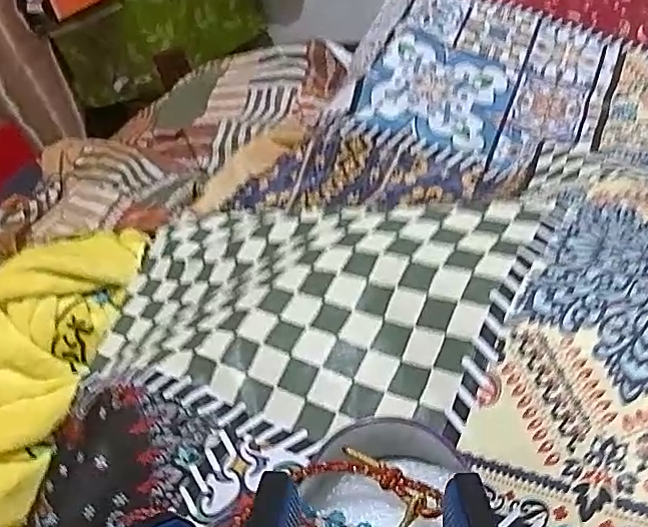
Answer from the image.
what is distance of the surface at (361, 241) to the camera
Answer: 28.8 cm
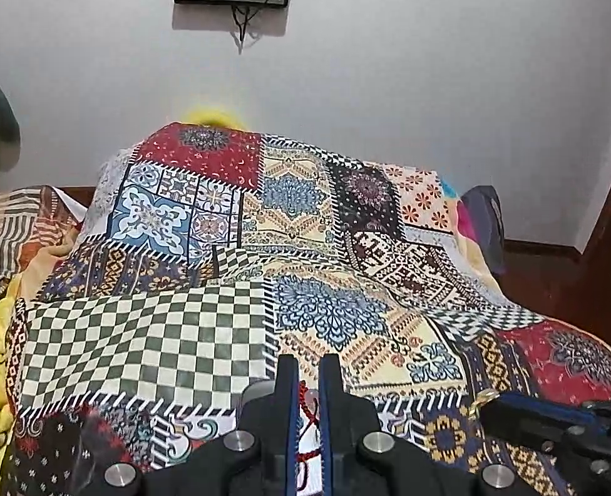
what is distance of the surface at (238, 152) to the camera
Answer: 74.6 cm
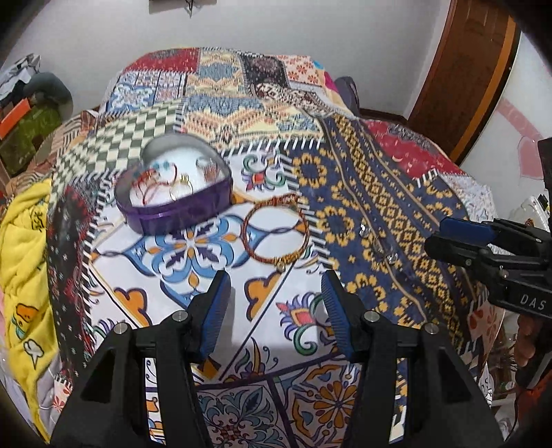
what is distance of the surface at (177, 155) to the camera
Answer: 18.0 cm
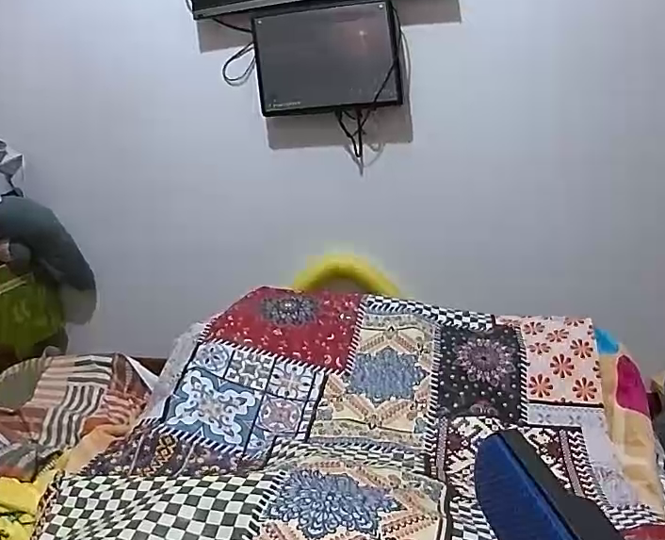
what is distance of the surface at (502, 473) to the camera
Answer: 11.6 cm
